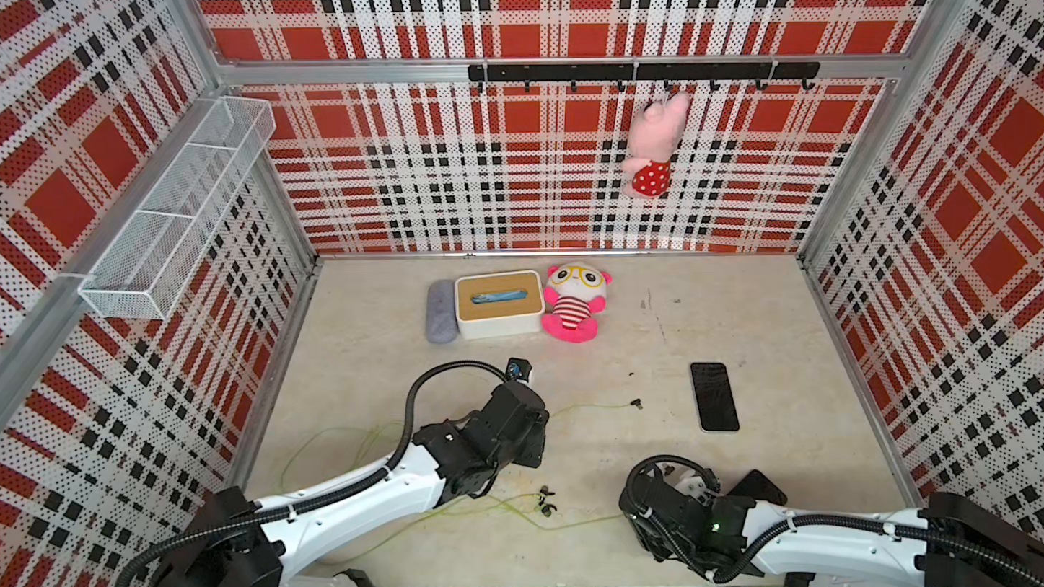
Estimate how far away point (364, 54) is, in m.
0.906
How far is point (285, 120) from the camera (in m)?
1.001
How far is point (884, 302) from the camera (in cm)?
101.4
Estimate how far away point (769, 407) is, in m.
0.984
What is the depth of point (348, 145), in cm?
104.8
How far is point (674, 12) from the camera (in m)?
0.858
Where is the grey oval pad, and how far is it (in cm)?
(442, 327), 106.8 cm
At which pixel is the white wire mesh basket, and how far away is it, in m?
(143, 277), 0.693 m
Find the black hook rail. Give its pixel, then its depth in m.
(522, 73), 0.901 m
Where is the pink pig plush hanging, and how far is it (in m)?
(656, 128), 0.927 m
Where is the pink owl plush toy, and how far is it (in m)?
(576, 292), 1.081 m
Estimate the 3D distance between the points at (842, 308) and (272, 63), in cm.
122.6
